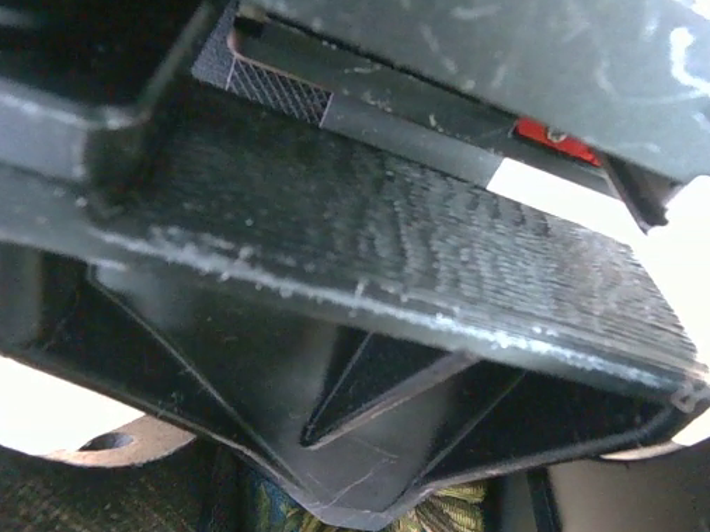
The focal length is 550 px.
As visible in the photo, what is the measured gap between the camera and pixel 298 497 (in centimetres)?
8.5

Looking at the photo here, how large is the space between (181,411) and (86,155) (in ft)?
0.138

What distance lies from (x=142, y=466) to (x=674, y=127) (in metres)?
0.045

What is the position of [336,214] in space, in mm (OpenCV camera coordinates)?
(-1, -4, 39)

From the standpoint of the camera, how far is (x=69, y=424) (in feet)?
0.540

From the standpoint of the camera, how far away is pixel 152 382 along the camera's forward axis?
2.46 inches

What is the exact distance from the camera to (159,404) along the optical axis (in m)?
0.063

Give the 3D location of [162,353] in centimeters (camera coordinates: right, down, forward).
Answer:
(-2.2, 1.0, 6.4)

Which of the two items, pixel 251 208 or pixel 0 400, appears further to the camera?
pixel 0 400

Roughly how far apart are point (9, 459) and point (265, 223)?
0.021 metres

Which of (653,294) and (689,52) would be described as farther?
(653,294)

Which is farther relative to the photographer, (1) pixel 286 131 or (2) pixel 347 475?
(2) pixel 347 475

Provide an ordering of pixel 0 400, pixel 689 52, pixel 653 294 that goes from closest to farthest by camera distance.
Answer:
pixel 689 52, pixel 653 294, pixel 0 400

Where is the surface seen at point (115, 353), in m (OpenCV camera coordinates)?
(-0.025, 0.009, 0.058)

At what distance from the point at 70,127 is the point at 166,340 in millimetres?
39

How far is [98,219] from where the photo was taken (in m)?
0.032

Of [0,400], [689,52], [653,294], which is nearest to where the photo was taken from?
[689,52]

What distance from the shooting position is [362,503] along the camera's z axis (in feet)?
0.291

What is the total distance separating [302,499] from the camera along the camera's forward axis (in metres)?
0.086

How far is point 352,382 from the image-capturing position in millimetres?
69

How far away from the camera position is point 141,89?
0.105ft
